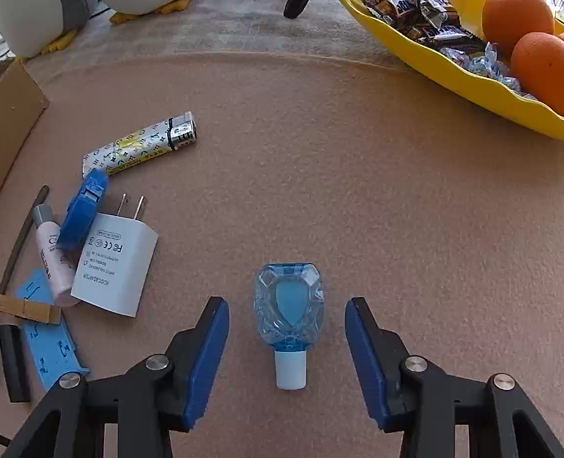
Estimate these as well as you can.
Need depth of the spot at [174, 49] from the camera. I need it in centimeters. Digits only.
22.0
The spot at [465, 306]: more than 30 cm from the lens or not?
no
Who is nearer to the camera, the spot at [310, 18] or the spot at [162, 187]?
spot at [162, 187]
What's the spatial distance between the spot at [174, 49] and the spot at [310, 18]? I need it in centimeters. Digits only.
12.2
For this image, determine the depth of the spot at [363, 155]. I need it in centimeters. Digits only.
16.6
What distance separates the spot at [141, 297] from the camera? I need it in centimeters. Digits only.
14.5
